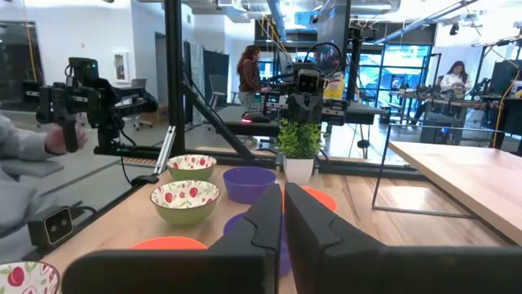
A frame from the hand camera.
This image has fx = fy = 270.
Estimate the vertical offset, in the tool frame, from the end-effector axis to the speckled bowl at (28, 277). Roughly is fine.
Down 0.17 meters.
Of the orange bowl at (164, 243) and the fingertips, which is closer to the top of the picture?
The fingertips.
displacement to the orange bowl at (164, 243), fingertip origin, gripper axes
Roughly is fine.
Left 0.13 meters, down 0.18 meters and forward 0.18 meters.
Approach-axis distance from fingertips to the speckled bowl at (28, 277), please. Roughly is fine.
~0.12 meters.
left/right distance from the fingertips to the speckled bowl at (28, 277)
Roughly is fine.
Left 0.26 meters.
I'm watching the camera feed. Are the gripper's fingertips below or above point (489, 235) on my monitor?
Above.
